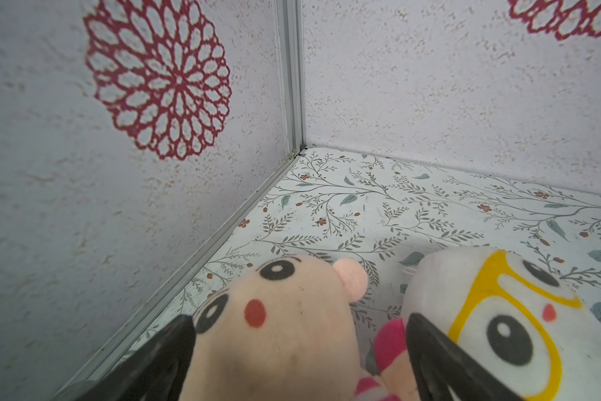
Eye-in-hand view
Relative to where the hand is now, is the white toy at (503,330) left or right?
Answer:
right
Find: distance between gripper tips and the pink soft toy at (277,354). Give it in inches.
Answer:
0.9 inches
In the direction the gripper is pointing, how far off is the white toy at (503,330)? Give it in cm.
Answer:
1.1 centimeters
